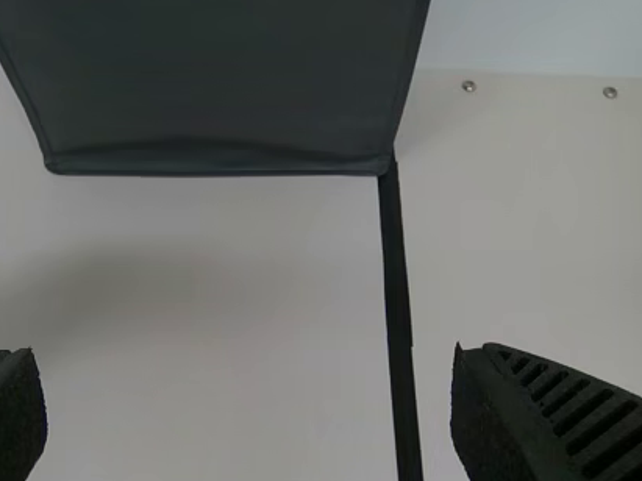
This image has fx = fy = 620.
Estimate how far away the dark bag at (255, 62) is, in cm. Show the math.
Physical span ≈ 28.8 cm
Edge pixels: (2, 62), (413, 62)
Span in pixels = 413 - 2 = 411 px
Distance = focal length * physical span / span in pixels = 620 * 28.8 / 411 = 43.4 cm
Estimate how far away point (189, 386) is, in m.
0.450
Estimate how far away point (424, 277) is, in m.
0.499
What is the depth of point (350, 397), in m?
0.453
